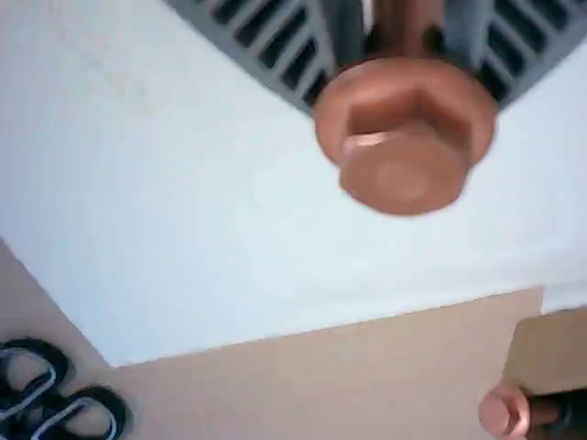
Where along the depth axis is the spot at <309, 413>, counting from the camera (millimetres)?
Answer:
239 mm.
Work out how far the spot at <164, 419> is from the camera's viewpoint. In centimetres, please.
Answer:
24.0 cm.
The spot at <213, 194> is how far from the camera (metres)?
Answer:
0.199 m.
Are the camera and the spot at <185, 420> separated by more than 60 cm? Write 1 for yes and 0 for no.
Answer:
0
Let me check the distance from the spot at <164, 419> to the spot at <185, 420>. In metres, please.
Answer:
0.012 m.
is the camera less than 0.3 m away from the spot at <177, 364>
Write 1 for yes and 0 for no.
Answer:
1
